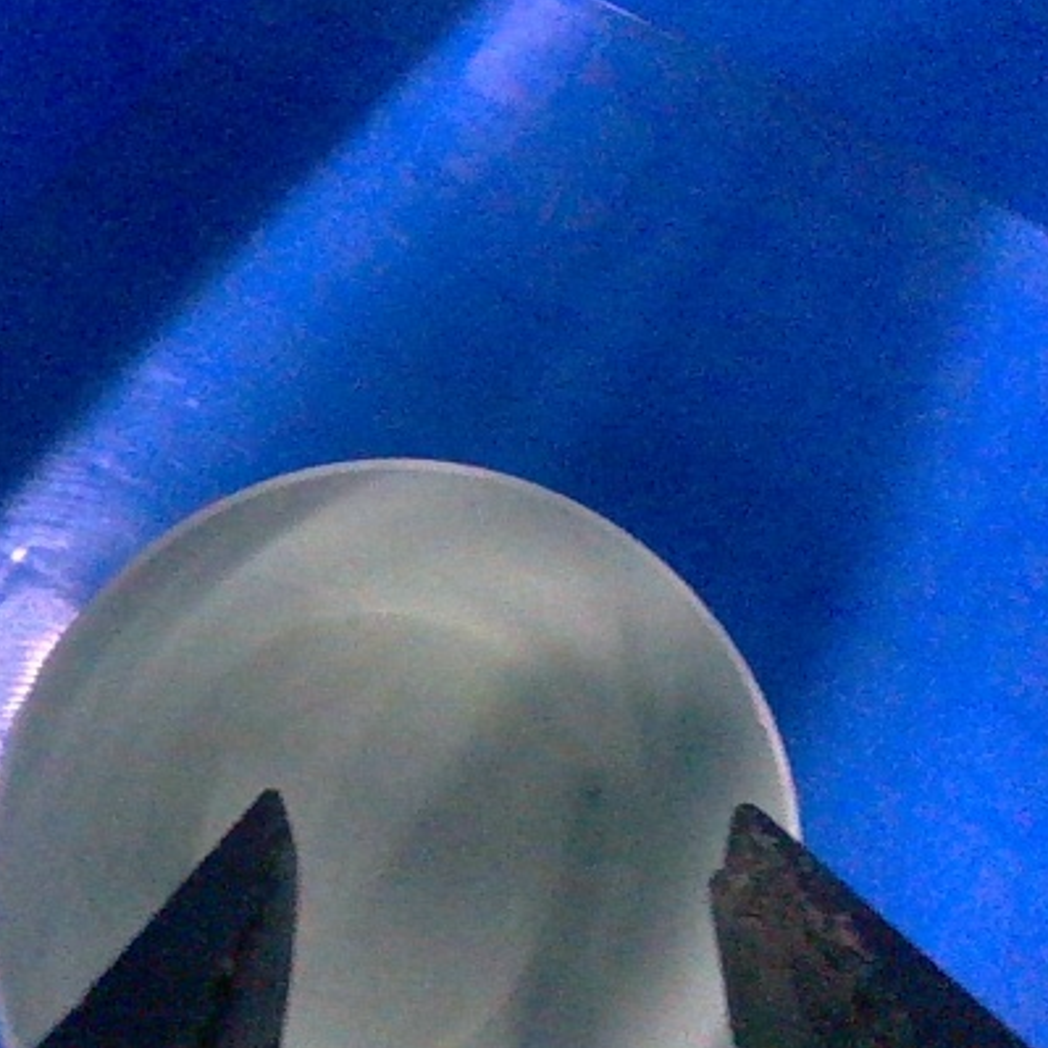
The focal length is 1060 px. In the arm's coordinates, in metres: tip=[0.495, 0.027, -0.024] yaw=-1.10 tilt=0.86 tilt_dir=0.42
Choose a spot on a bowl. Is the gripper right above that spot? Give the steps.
Bowl: pixel (369, 807)
Where the gripper would land: (438, 888)
Gap right in the picture ≈ -0.013 m
Gap up in the picture ≈ 0.014 m
Picture right, in the arm's axes = (cos(yaw), sin(yaw)) = (cos(-1.10), sin(-1.10)) = (0.454, -0.891)
Picture up, in the arm's axes = (-sin(yaw), cos(yaw)) = (0.891, 0.454)
Move = gap right × picture right + gap up × picture up = -0.013 × (0.454, -0.891) + 0.014 × (0.891, 0.454) = (0.007, 0.018) m
Goal = tip + move = (0.495, 0.027) + (0.007, 0.018) = (0.502, 0.045) m
Length of the move = √(0.007² + 0.018²) = 0.019 m
Lined up (within 0.02 m)? 0.019 < 0.02, so yes
